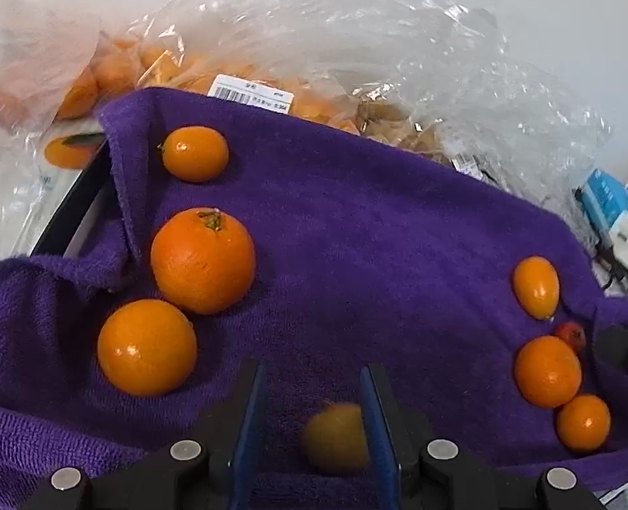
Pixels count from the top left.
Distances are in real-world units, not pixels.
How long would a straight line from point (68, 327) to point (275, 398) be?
8 cm
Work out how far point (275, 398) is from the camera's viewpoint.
14 cm
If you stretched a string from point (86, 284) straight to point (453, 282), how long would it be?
19 cm
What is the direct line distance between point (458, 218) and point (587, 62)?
32 cm
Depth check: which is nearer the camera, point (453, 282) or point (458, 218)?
Point (453, 282)
